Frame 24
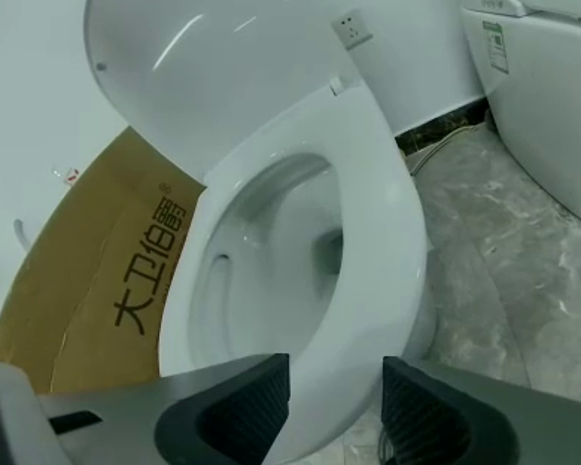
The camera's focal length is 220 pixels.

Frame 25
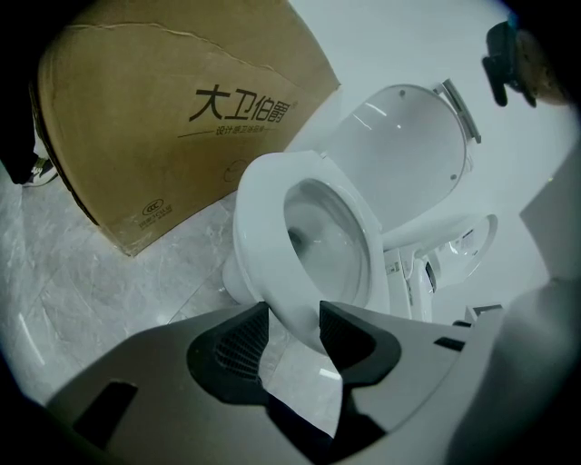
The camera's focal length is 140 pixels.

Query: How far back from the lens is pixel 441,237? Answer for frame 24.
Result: 47.6 centimeters or so.
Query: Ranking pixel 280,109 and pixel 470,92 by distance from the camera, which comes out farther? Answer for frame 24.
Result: Pixel 470,92.
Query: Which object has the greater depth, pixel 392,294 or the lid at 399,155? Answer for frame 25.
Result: I'd go with pixel 392,294.
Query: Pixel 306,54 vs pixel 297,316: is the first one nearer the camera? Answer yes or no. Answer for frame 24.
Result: yes
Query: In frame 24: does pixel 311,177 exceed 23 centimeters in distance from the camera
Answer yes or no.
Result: yes
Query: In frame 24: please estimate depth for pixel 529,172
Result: Roughly 36.7 centimeters.
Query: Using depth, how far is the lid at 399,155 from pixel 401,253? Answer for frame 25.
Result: Close to 53.0 centimeters.
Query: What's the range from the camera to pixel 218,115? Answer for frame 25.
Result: Approximately 21.4 centimeters.
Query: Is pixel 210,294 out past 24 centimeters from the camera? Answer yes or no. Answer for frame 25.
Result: yes
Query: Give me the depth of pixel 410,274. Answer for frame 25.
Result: 48.2 centimeters.
